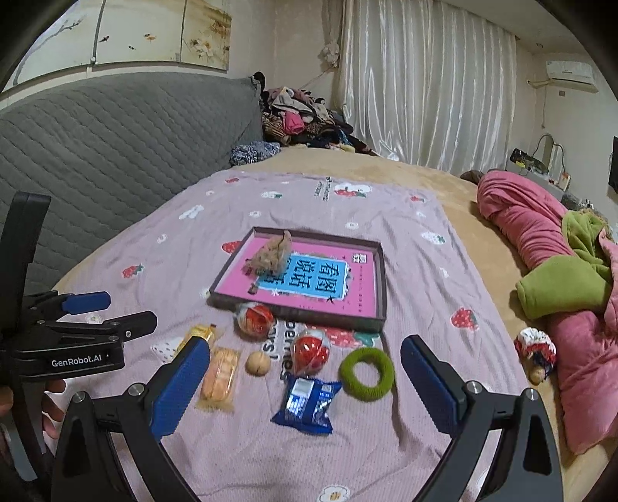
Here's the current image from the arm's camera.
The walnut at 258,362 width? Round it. roughly 3cm
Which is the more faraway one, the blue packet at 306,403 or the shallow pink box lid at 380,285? the shallow pink box lid
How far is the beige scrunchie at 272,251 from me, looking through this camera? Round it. roughly 46cm
